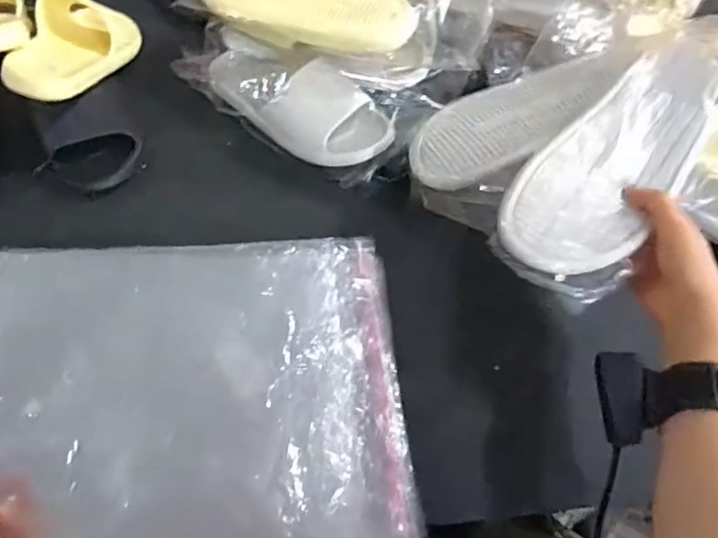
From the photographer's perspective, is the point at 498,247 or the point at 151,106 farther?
the point at 151,106

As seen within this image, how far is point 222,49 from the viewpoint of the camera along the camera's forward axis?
0.724 meters

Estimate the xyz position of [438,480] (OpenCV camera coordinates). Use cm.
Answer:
(7.1, 19.3, 50.4)

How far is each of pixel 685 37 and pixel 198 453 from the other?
22.60 inches

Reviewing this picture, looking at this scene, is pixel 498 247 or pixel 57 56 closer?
pixel 498 247

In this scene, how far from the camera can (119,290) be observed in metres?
0.518

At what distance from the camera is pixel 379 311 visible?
552 mm

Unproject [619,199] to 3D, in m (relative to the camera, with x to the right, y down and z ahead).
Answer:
(0.217, -0.058, 0.483)

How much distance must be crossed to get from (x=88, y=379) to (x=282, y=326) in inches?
7.21

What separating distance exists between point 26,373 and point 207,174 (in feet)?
0.962

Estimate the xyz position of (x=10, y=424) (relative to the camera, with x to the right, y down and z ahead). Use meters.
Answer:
(-0.304, 0.136, 0.452)

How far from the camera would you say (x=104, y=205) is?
610 millimetres

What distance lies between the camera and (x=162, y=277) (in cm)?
52.7

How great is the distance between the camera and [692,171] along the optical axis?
500 mm

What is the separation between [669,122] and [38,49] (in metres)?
0.638

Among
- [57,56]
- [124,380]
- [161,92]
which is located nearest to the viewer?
[124,380]

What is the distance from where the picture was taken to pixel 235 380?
493 mm

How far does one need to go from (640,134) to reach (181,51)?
1.781 feet

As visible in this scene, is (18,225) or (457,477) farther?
(18,225)

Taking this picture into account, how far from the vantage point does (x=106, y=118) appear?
61.3cm

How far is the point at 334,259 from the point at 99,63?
0.362 m

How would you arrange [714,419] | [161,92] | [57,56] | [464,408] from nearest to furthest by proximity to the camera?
[714,419]
[464,408]
[57,56]
[161,92]

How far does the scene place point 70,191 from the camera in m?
0.594
